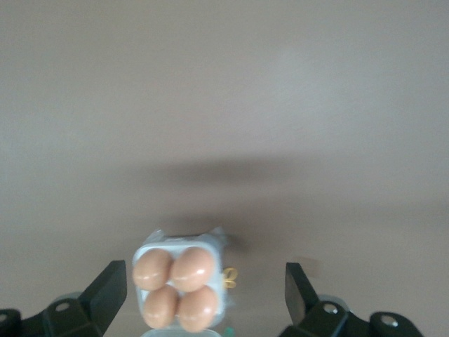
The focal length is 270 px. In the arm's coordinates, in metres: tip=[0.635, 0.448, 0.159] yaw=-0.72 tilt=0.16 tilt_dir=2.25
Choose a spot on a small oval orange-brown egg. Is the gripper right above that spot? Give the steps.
Small oval orange-brown egg: pixel (151, 268)
Going straight down, the gripper lands at: (237, 206)
Offset right in the image ≈ -0.084 m
Offset up in the image ≈ -0.054 m
Image right, in the arm's axes = (cos(yaw), sin(yaw)) = (cos(-0.72), sin(-0.72)) = (0.752, -0.659)
Image up, in the arm's axes = (-sin(yaw), cos(yaw)) = (0.659, 0.752)
Move = offset right * image right + offset up * image up = -0.084 * (0.752, -0.659) + (-0.054) * (0.659, 0.752) = (-0.099, 0.015) m
Target = tip + move = (0.635, 0.448) + (-0.099, 0.015) = (0.536, 0.463) m
Length of the move = sqrt((-0.099)^2 + 0.015^2) = 0.100 m
Lined up (within 0.02 m)? 0.100 >= 0.02, so no
